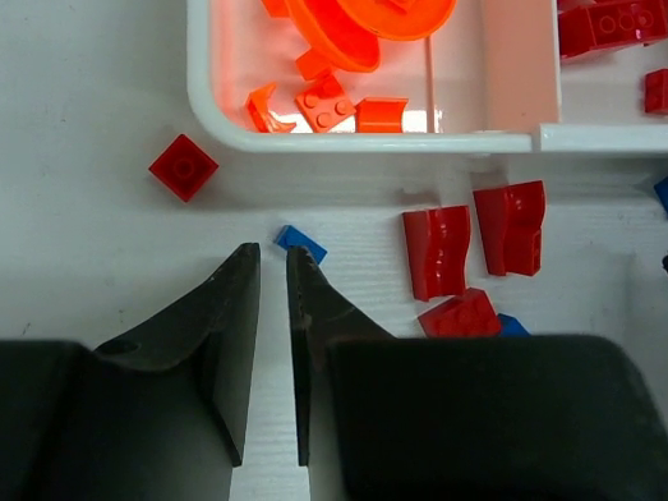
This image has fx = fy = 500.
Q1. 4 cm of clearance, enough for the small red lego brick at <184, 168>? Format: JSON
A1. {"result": true}

